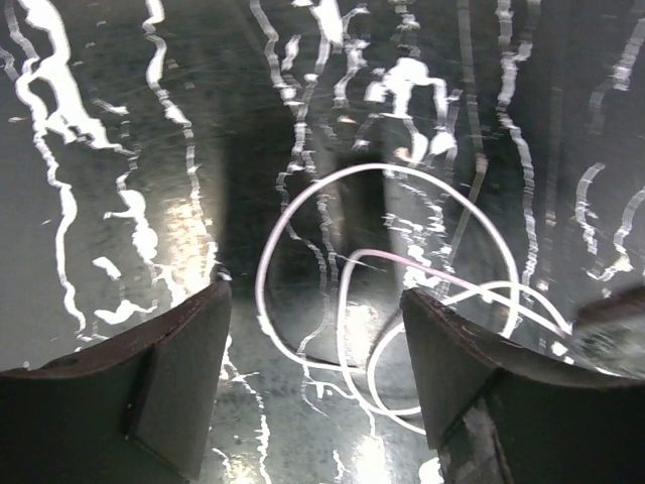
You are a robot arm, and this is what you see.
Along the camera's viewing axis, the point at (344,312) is 6.9 in out.
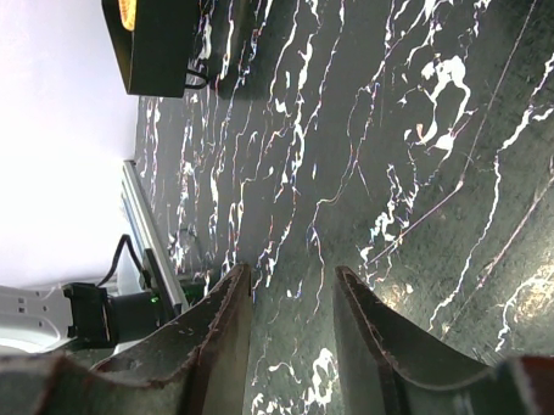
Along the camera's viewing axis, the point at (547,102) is 6.4 in out.
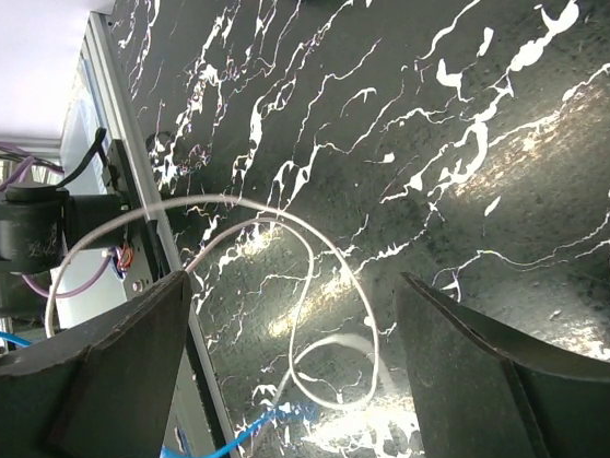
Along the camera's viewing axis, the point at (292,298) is 11.4 in out.
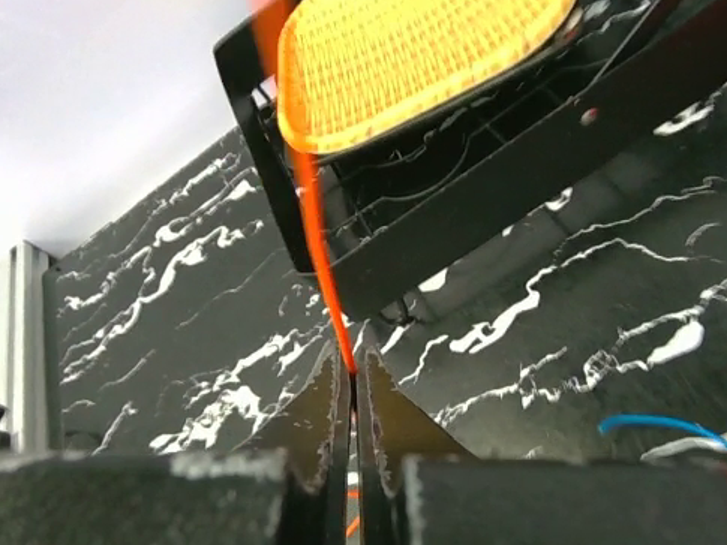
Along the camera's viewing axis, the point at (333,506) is 2.2 in out.
